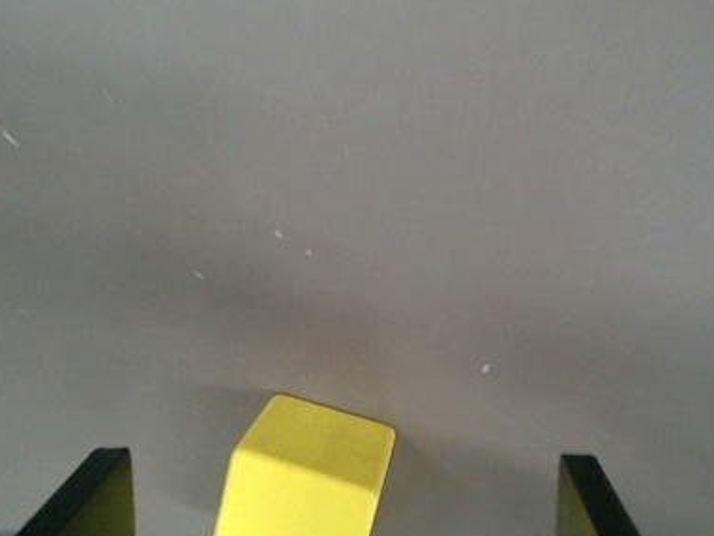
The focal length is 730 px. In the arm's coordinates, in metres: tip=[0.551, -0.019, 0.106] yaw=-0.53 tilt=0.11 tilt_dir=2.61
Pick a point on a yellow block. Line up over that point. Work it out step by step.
Yellow block: at (310, 461)
Where the gripper would land: (401, 334)
Gap right in the image ≈ -0.026 m
Gap up in the image ≈ -0.031 m
Image right, in the arm's axes = (cos(yaw), sin(yaw)) = (cos(-0.53), sin(-0.53)) = (0.863, -0.506)
Image up, in the arm's axes = (-sin(yaw), cos(yaw)) = (0.506, 0.863)
Move = gap right × image right + gap up × image up = -0.026 × (0.863, -0.506) + (-0.031) × (0.506, 0.863) = (-0.038, -0.014) m
Target = tip + move = (0.551, -0.019) + (-0.038, -0.014) = (0.513, -0.033) m
Length of the move = √((-0.038)² + (-0.014)²) = 0.040 m
Lined up already (within 0.02 m)? 0.040 ≥ 0.02, so no
